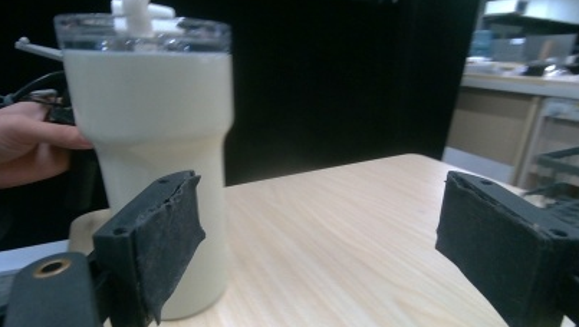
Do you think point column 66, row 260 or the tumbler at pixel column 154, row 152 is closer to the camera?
Point column 66, row 260
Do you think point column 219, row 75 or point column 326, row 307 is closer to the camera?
Point column 219, row 75
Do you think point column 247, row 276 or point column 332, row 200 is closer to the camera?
Point column 247, row 276
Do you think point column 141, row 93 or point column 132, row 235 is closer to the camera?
Point column 132, row 235
